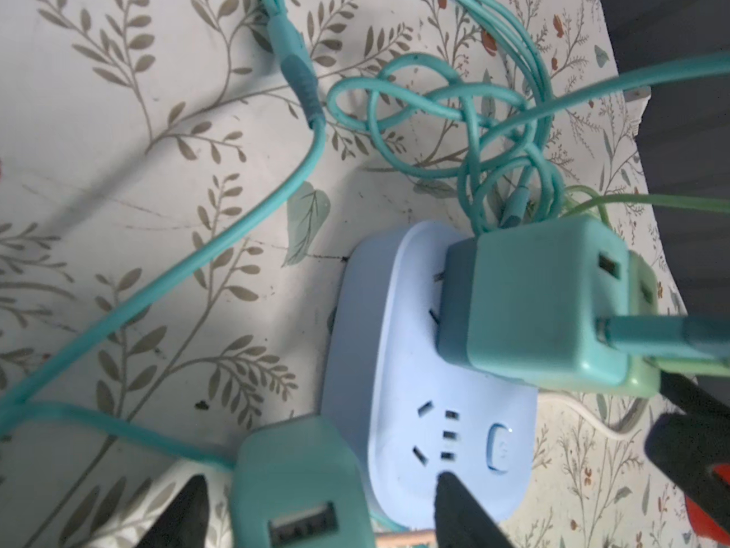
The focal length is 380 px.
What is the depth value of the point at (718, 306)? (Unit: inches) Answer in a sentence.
Measured from the camera, the point at (718, 306) is 17.9 inches away.
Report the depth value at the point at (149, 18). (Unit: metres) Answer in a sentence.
Measured from the camera, the point at (149, 18) is 0.107 metres away.
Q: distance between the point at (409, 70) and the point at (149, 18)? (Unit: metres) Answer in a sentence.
The distance of the point at (409, 70) from the point at (149, 18) is about 0.117 metres.
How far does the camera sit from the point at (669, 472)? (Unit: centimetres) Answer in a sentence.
The point at (669, 472) lies at roughly 12.8 centimetres from the camera.
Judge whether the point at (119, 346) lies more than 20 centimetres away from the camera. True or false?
False
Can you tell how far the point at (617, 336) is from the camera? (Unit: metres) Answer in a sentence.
The z-distance from the camera to the point at (617, 336) is 0.097 metres.
